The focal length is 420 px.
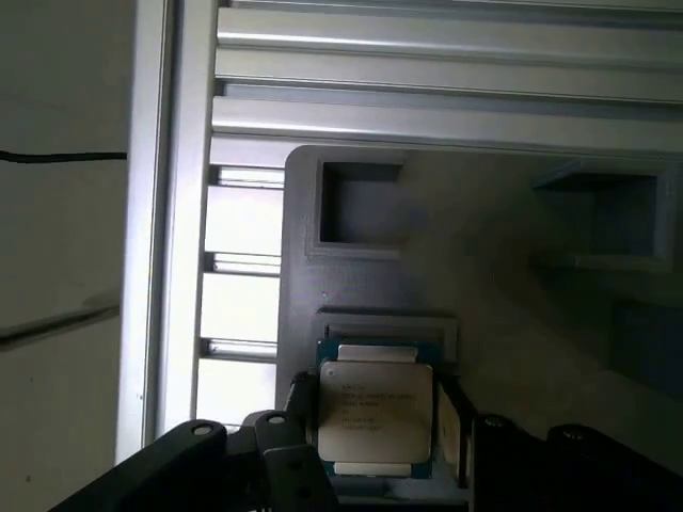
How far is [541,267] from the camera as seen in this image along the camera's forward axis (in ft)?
0.593

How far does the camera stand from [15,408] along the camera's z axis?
1052 millimetres

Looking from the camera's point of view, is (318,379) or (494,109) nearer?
(318,379)

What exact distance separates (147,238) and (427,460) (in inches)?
5.98

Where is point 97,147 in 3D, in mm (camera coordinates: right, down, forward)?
(-600, -278, 1025)

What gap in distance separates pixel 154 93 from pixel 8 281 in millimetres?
1139

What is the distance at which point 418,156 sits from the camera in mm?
183

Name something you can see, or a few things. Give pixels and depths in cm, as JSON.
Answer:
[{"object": "grey plastic tray", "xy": [502, 276], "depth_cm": 18.3}, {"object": "small square silvery-topped cpu", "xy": [377, 411], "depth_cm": 15.6}]

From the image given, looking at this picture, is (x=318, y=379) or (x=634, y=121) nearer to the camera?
(x=318, y=379)

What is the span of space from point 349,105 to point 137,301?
132mm

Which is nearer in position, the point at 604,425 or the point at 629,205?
the point at 629,205

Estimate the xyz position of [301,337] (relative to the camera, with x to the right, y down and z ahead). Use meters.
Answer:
(-0.018, 0.033, 0.185)

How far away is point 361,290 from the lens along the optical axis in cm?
18.4

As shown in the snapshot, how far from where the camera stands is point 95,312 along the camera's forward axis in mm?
1035

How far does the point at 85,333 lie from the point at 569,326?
3.733ft

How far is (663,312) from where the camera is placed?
5.97 inches

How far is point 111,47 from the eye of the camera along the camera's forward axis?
1.019m

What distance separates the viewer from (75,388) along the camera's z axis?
3.428 ft
